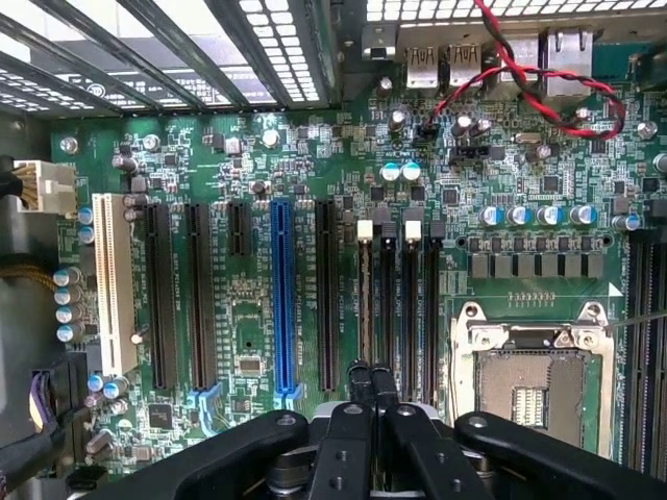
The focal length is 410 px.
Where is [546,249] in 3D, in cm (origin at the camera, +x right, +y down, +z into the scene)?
(9.9, -0.2, 18.9)

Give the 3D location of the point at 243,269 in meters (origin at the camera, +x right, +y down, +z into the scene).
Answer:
(-0.043, 0.007, 0.199)

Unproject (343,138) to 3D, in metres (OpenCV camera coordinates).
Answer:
(0.005, -0.055, 0.192)

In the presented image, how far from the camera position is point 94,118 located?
7.77 inches

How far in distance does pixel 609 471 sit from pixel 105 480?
229 millimetres

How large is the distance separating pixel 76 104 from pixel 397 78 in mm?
143

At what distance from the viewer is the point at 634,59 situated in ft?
0.578

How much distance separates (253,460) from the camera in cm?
9.1

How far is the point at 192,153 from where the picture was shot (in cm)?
19.6

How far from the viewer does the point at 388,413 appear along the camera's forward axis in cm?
11.1

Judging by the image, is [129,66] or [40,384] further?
[40,384]

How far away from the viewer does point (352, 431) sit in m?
0.094

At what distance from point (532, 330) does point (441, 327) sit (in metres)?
0.042

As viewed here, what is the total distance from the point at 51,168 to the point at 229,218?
0.273 feet

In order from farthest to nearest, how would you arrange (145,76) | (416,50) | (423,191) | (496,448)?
1. (423,191)
2. (416,50)
3. (145,76)
4. (496,448)

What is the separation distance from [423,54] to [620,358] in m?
0.166

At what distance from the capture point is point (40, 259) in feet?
0.638

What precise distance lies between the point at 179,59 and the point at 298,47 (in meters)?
0.043

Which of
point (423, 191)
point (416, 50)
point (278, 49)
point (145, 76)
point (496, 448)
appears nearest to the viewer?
point (496, 448)

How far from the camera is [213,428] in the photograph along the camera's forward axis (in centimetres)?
19.8

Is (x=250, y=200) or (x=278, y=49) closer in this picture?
(x=278, y=49)

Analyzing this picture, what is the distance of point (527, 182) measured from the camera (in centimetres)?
18.8

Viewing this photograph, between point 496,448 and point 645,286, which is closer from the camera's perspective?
point 496,448
